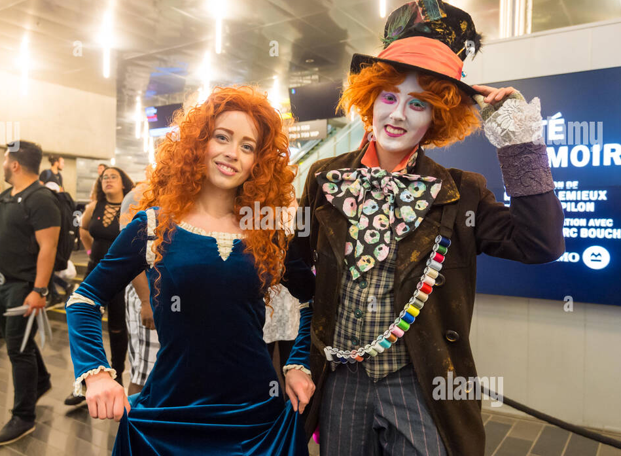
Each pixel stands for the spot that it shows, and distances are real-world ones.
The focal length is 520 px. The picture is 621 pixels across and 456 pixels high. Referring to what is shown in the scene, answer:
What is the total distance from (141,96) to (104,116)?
3.19 feet

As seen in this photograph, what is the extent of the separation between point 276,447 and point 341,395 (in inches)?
8.5

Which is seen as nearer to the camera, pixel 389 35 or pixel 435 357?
pixel 435 357

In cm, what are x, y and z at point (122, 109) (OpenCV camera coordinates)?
(-484, -303, 1326)

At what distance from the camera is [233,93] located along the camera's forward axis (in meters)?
1.41

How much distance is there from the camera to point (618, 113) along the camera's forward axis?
361 cm

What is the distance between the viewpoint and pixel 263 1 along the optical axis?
691 centimetres

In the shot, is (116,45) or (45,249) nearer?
(45,249)

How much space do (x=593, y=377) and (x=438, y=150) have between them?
1971mm

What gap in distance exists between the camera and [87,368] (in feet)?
3.85

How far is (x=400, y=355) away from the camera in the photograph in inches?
53.0

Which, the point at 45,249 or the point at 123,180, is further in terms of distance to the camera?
the point at 123,180

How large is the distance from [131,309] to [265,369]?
1.75 m

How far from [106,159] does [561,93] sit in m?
10.8

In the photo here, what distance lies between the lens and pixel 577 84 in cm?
374

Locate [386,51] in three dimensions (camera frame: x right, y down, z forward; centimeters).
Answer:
(20, -48, 147)

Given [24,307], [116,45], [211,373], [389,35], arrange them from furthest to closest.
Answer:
1. [116,45]
2. [24,307]
3. [389,35]
4. [211,373]

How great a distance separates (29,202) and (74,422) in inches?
60.4

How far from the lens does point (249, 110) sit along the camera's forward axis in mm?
1418

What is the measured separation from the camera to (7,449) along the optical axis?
3.00 m

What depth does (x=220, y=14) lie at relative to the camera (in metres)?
7.20

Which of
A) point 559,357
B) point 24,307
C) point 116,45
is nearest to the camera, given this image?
point 24,307

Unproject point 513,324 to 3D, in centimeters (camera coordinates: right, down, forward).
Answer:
(150, 72, 398)
